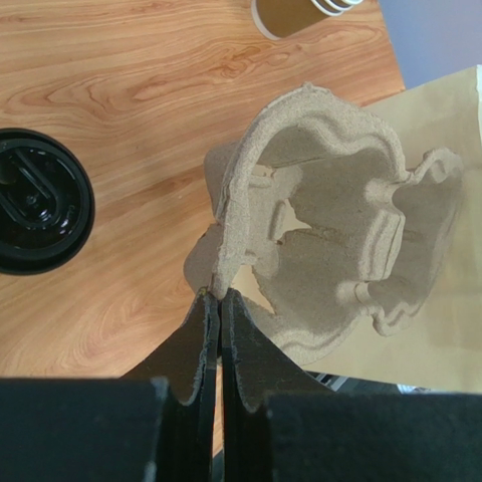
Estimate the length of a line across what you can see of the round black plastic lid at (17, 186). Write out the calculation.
True size ≈ 8.7 cm
Edges: (17, 129), (17, 273)
Size in pixels = 273 - 129 = 144 px
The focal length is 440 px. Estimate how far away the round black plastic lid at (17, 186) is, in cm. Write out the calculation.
Distance from the camera = focal length × true size / size in pixels = 440 × 8.7 / 144 = 26.6 cm
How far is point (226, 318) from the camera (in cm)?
11.4
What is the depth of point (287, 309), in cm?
18.8
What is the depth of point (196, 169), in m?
0.463
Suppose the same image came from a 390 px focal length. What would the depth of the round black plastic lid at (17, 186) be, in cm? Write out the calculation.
Distance from the camera = focal length × true size / size in pixels = 390 × 8.7 / 144 = 23.6 cm
